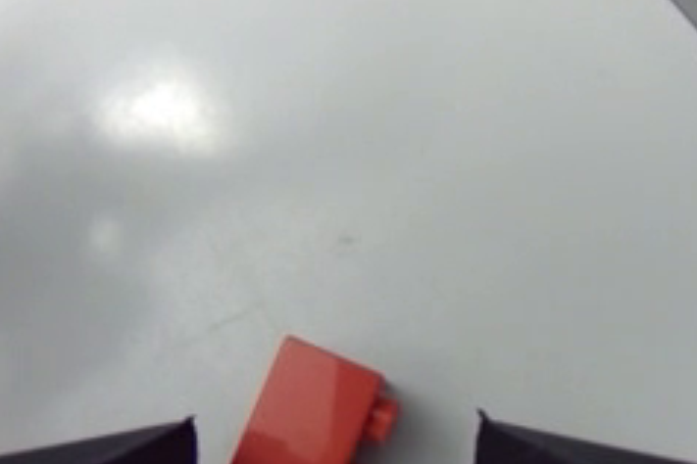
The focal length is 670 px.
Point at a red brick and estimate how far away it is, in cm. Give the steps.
Pixel: (301, 421)
Edges: (250, 413), (360, 460)
Size in the image = √((360 − 250)² + (460 − 413)²) = 120 px
Physical size ≈ 2.1 cm
Depth = focal length × physical size / size in the image = 670 × 2.1 / 120 = 11.7 cm
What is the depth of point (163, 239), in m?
0.157
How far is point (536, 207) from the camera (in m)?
0.150
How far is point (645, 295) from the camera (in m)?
0.143
